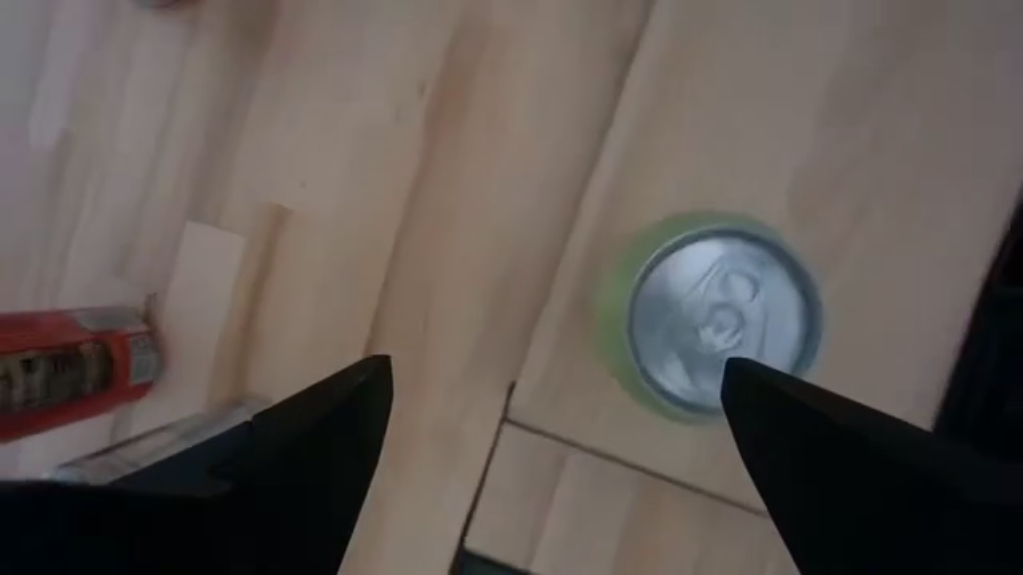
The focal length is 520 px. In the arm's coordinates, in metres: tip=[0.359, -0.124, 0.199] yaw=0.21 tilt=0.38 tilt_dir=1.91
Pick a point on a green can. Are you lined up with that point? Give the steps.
Green can: at (715, 321)
Going straight down, the gripper lands at: (551, 337)
Offset right in the image ≈ 0.043 m
Offset up in the image ≈ 0.012 m
Image right, in the arm's axes = (cos(yaw), sin(yaw)) = (cos(0.21), sin(0.21)) = (0.978, 0.208)
Image up, in the arm's axes = (-sin(yaw), cos(yaw)) = (-0.208, 0.978)
Move = offset right · image right + offset up · image up = 0.043 · (0.978, 0.208) + 0.012 · (-0.208, 0.978) = (0.040, 0.021) m
Goal = tip + move = (0.359, -0.124) + (0.040, 0.021) = (0.399, -0.103) m
Distance to move = √(0.040² + 0.021²) = 0.045 m
Lined up (within 0.02 m)? 0.045 ≥ 0.02, so no
